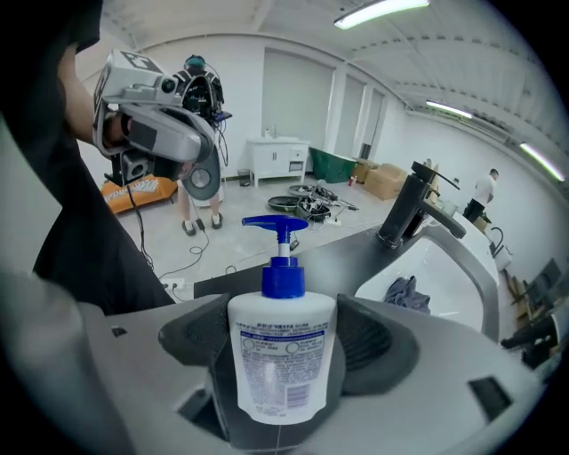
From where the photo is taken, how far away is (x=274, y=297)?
0.247 ft

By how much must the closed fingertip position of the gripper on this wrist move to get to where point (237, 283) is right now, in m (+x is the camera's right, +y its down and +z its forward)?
(-0.058, 0.024, 0.073)

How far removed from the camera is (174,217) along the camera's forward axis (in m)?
1.479

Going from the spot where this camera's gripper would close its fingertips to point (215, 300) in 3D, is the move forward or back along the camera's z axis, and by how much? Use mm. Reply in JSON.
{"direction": "back", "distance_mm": 34}

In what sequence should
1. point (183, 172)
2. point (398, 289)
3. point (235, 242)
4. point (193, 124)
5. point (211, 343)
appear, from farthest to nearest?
point (235, 242) > point (398, 289) > point (183, 172) > point (193, 124) > point (211, 343)

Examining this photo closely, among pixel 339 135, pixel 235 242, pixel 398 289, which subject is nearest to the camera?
pixel 398 289

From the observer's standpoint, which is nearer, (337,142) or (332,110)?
(332,110)

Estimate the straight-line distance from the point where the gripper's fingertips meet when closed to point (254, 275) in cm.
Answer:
9.3

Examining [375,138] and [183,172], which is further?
[375,138]

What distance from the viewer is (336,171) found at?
2.566 metres

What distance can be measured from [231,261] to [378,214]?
2228 mm

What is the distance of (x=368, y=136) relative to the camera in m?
2.940

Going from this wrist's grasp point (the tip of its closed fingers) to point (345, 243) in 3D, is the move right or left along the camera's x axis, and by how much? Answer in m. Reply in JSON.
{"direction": "right", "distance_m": 0.133}

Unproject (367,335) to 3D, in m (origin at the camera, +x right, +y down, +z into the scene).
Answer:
(0.044, 0.055, 0.052)

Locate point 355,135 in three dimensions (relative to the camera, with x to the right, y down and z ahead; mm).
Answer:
(1880, -2486, 2846)

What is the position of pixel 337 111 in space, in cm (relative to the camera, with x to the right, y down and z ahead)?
(119.0, -262.2, 227.2)

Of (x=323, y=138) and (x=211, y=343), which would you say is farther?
(x=323, y=138)

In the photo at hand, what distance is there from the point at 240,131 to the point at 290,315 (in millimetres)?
2678

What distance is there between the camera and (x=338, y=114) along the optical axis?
2315mm

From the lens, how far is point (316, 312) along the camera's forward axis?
6.7 centimetres

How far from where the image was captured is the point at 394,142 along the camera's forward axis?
3.095 meters

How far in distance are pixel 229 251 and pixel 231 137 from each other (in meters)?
1.986

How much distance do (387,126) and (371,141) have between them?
0.693 meters

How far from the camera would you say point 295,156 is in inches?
87.21

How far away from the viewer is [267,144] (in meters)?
1.921

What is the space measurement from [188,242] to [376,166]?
381.4 cm

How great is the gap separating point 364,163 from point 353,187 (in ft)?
2.286
